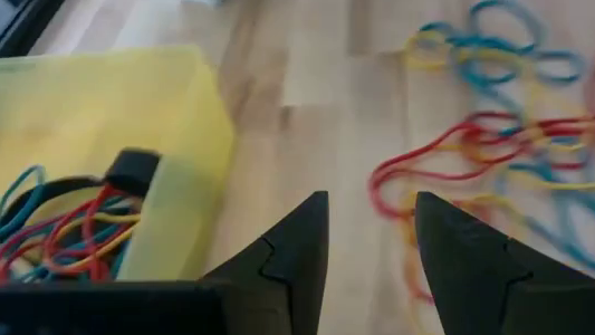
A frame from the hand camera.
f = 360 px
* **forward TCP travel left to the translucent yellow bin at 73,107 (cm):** 16.2
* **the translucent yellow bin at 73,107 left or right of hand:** left
